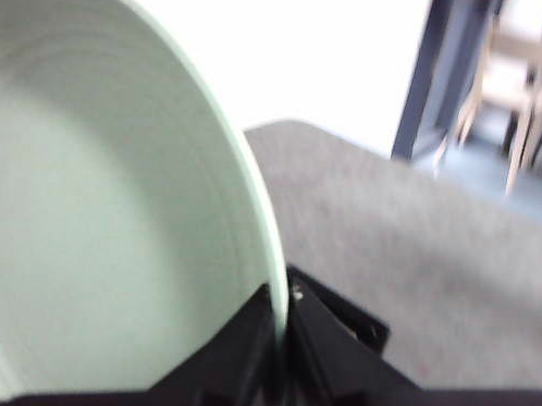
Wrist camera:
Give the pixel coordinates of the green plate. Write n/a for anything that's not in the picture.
(89, 207)

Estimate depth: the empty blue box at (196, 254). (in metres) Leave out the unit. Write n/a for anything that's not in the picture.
n/a

